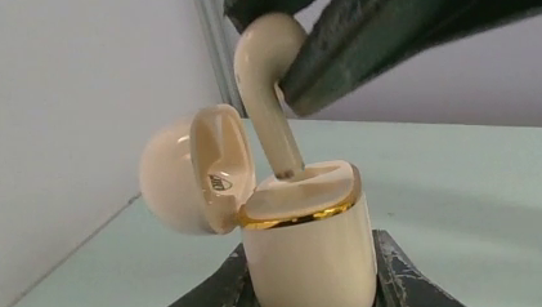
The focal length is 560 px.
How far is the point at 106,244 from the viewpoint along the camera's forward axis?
738 millimetres

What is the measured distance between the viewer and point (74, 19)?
29.72 inches

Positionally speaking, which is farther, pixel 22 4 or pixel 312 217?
pixel 22 4

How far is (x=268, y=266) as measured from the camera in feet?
0.302

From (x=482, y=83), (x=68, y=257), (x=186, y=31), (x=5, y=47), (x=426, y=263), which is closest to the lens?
(x=426, y=263)

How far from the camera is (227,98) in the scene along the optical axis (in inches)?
40.62

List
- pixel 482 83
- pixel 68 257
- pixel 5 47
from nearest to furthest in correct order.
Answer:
pixel 5 47
pixel 68 257
pixel 482 83

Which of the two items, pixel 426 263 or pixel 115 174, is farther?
pixel 115 174

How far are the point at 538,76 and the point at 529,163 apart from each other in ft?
0.520

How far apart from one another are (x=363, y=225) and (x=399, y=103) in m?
0.814

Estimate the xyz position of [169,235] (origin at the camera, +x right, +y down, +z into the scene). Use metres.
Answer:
(-0.128, 0.105, 0.722)

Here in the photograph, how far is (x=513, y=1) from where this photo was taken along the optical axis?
10.0cm

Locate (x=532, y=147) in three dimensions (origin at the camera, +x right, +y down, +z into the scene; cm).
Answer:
(34.5, -0.8, 69.9)

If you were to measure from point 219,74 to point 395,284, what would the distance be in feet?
3.055

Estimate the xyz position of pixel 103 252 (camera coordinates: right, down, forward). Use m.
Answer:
(-0.209, 0.125, 0.722)

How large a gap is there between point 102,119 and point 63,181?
0.339 feet

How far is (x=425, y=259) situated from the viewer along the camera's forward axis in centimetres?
56.0

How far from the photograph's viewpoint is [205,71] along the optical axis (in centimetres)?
98.4

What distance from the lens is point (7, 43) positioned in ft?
2.223

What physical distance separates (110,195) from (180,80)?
22.8 centimetres

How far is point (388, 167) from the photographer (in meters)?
0.738
